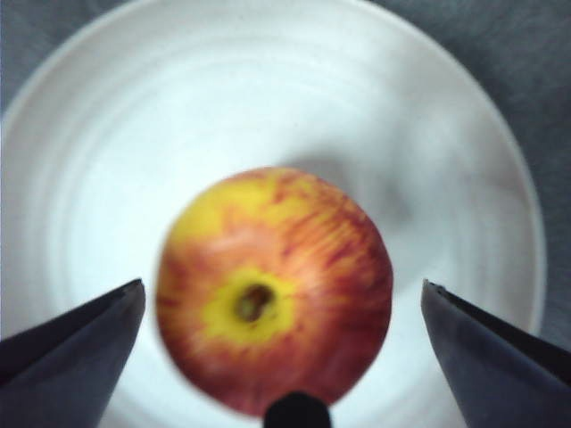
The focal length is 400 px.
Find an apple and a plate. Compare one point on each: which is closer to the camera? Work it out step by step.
Apple: pixel (274, 287), depth ≈ 10.2 cm
Plate: pixel (173, 95), depth ≈ 16.0 cm
Compare the depths: 10.2 < 16.0
Answer: apple
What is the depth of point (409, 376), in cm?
16.4
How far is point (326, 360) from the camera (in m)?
0.101
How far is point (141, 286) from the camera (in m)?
0.124
